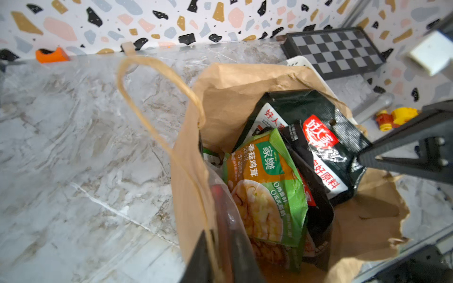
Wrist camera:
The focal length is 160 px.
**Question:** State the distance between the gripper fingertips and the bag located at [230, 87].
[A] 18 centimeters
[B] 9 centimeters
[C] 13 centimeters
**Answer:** [C]

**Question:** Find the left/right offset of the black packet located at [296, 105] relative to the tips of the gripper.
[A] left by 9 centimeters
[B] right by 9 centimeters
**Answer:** [B]

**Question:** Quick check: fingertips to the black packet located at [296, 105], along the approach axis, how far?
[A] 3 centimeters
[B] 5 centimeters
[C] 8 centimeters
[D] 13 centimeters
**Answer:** [D]

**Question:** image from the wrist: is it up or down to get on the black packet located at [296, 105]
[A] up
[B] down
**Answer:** [A]

